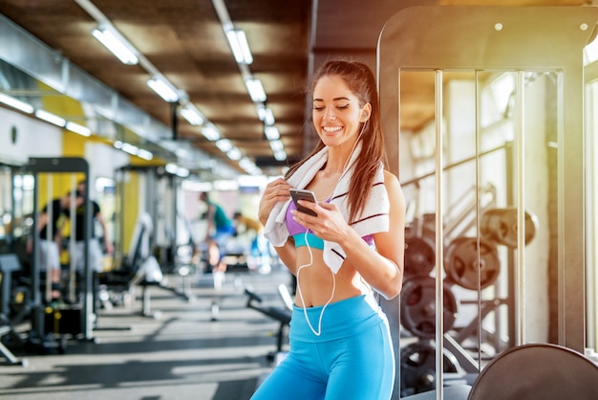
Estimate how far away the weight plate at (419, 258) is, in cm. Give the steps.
Opposite edges: (416, 236), (416, 276)
True size ≈ 27.6 cm
Size in pixels = 276 - 236 = 40 px
Focal length ≈ 600 px
Distance = focal length × true size / size in pixels = 600 × 27.6 / 40 = 414.0 cm
